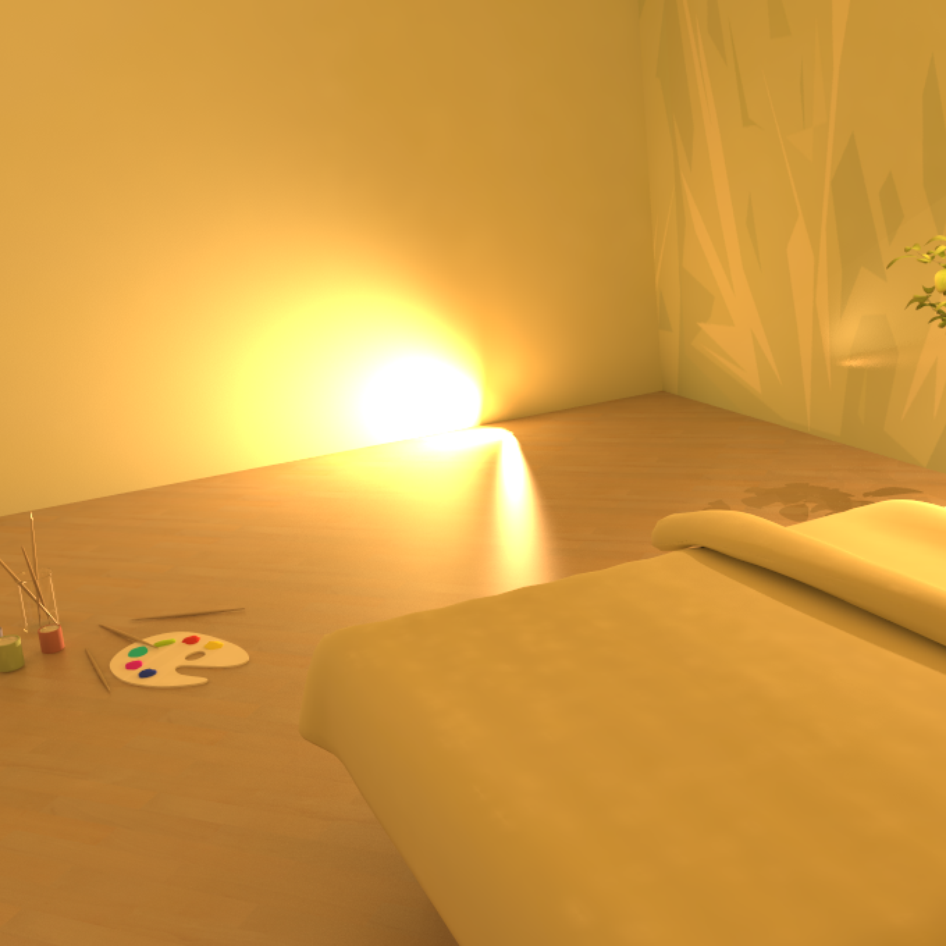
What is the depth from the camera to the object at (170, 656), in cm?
310.7
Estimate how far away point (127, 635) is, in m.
3.28
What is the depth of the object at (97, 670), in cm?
310.3
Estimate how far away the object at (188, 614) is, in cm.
340.3
